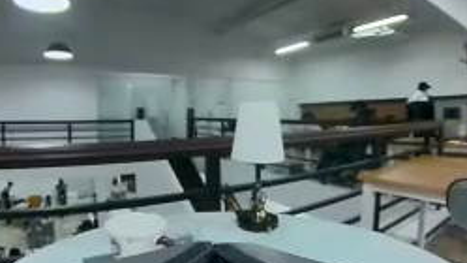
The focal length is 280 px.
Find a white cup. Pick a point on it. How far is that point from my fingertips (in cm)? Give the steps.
Where the fingertips would meet: pixel (225, 237), depth ≈ 11.0 cm
White cup: pixel (134, 232), depth ≈ 43.0 cm
Ahead = object depth - fingertip depth = 43.0 - 11.0 = 32.0 cm
Right of the fingertips ≈ -12.4 cm
Down from the fingertips ≈ 14.9 cm
Total distance = sqrt(ahead^2 + right^2 + down^2) = sqrt(32.0^2 + (-12.4)^2 + 14.9^2) = 37.4 cm
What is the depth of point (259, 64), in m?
6.946
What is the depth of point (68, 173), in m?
5.428
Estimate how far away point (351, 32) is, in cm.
542.2
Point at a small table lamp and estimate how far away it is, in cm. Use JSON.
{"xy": [259, 132], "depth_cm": 78.3}
